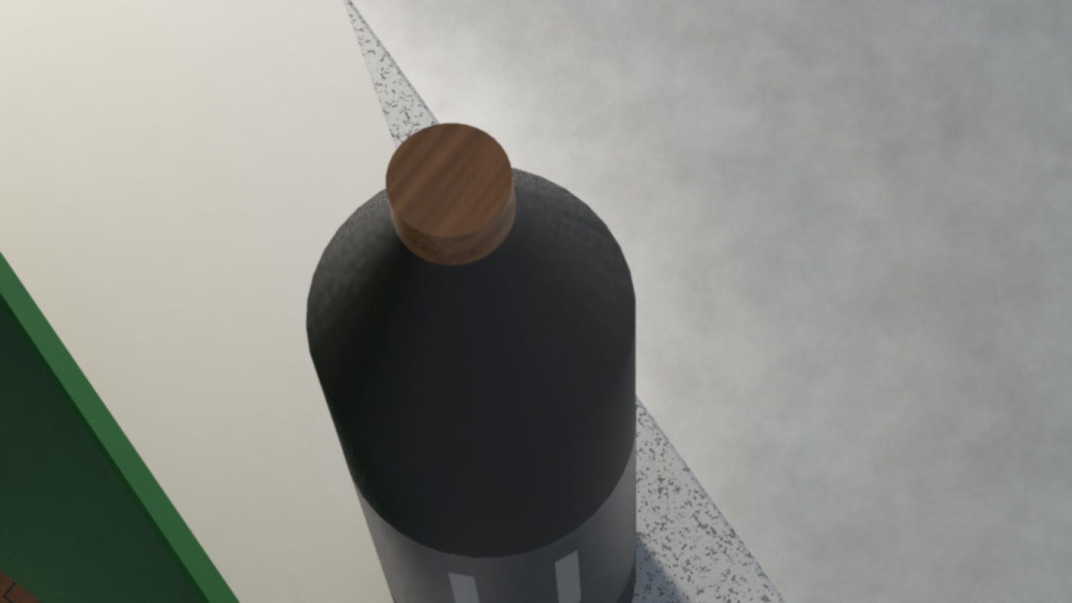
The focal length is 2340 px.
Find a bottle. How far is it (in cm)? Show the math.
Location: (482, 379)
Edges: (313, 362), (635, 362)
Size in the image = 635 - 313 = 322 px
True size ≈ 8.5 cm
Distance from the camera = focal length · true size / size in the image = 2340 · 8.5 / 322 = 61.8 cm
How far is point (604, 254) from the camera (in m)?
0.612
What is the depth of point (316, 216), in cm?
89.3
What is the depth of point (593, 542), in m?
0.701
